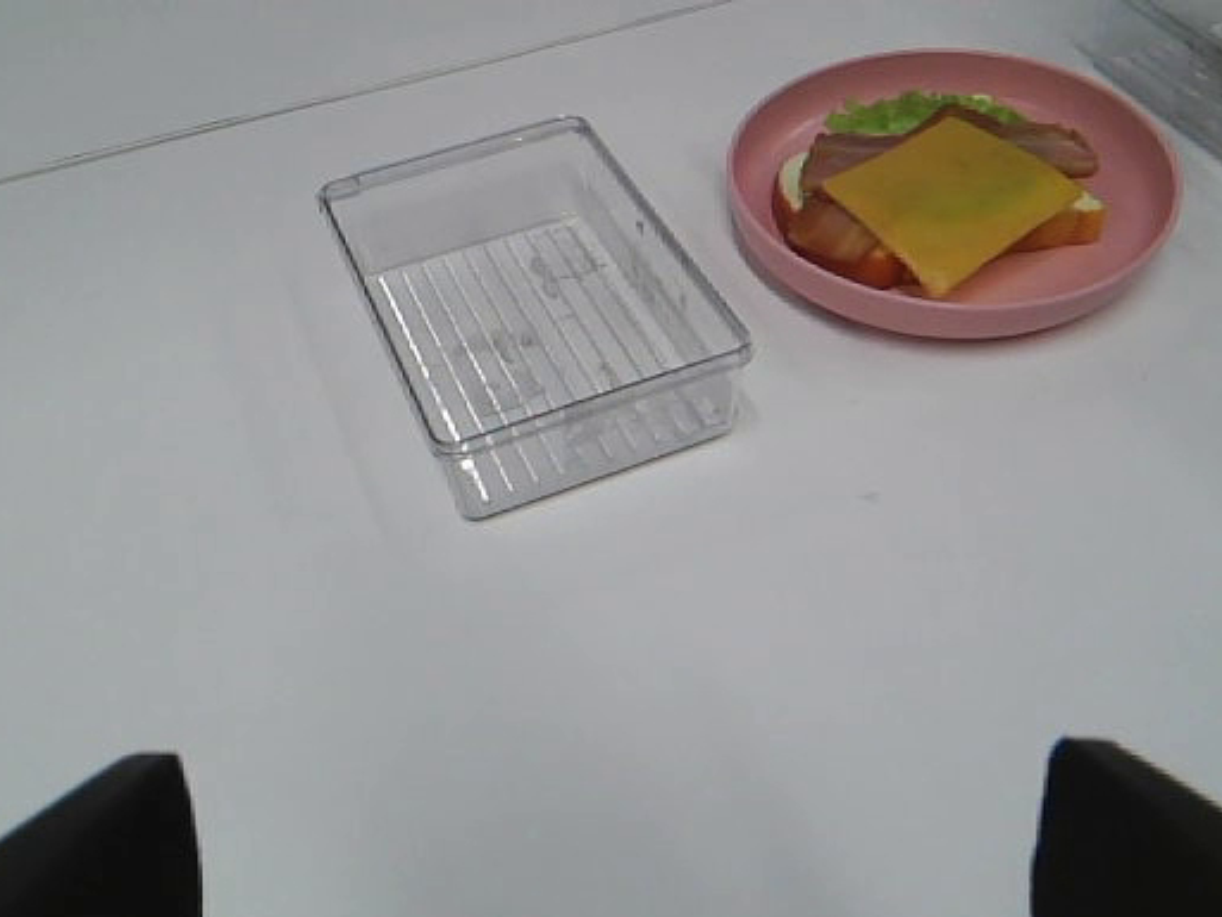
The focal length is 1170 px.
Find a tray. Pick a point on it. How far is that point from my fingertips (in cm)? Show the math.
Where the fingertips would meet: at (611, 828), depth ≈ 12.1 cm
Tray: at (534, 313), depth ≈ 55.4 cm
Forward = object depth - fingertip depth = 55.4 - 12.1 = 43.3 cm
Right of the fingertips ≈ -3.7 cm
Down from the fingertips ≈ -12.9 cm
Total distance = √(forward² + right² + down²) = √(43.3² + (-3.7)² + (-12.9)²) = 45.3 cm
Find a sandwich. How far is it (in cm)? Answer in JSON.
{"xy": [944, 194], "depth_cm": 54.4}
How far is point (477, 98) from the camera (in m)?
0.678
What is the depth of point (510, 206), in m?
0.585
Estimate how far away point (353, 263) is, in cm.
51.3
